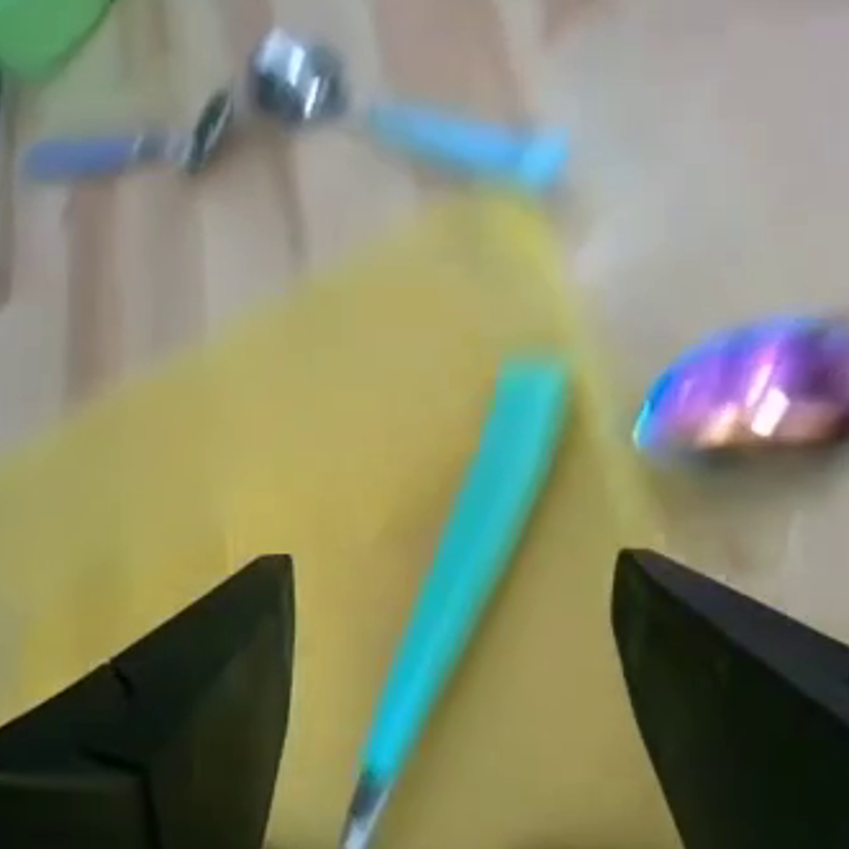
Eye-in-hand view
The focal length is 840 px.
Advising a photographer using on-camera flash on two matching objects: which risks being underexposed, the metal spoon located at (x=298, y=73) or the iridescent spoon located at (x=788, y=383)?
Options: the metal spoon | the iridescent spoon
the metal spoon
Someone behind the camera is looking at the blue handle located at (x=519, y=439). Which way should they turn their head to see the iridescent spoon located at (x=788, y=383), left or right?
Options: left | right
right
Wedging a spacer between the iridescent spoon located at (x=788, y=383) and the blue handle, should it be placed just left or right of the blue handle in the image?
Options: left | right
right
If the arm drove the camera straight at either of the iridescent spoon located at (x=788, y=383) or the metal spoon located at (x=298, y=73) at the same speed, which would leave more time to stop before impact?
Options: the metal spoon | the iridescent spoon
the metal spoon
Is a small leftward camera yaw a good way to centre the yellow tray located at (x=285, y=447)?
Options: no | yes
yes
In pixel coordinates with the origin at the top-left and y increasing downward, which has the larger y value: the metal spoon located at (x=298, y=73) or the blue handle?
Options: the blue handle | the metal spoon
the blue handle
